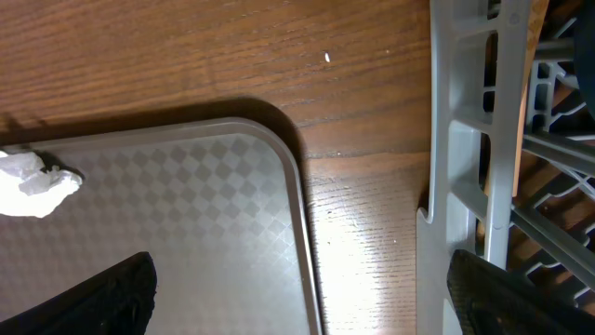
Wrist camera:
What's the depth of the spot at pixel <483, 234> in this frame? 5.7 in
Which of the spot at pixel <281, 155> and the spot at pixel <584, 157> is at the greater distance from the camera? the spot at pixel <281, 155>
between the spot at pixel <153, 317> and the spot at pixel <447, 21> which is further from camera the spot at pixel <153, 317>
Depth reading at the spot at pixel <75, 297>? 2.6 in
Find the depth of the spot at pixel <371, 100>. 8.5 in
